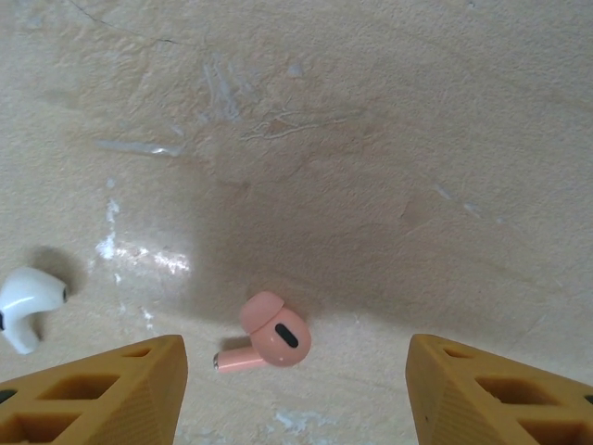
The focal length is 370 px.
- How far is the spot at pixel (20, 356) from the spot at pixel (350, 30) in centimeters? Leave out the unit.
= 14.6
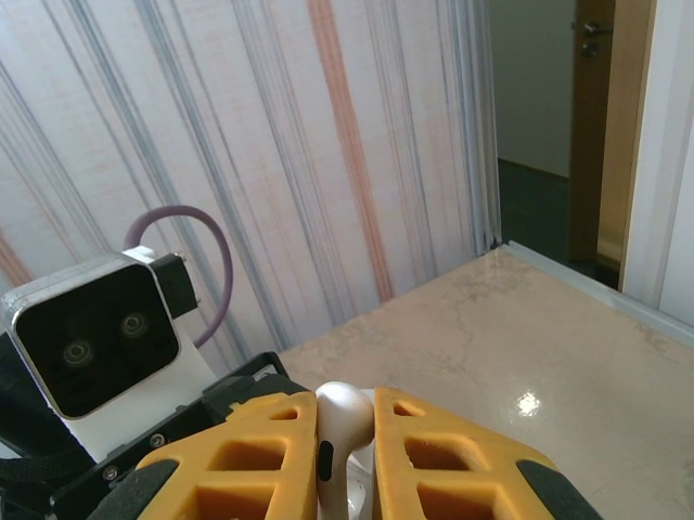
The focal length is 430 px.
- How far is the spot at pixel (658, 434) from the spot at pixel (343, 197) in centimeters? Leave out the unit.
= 53.7
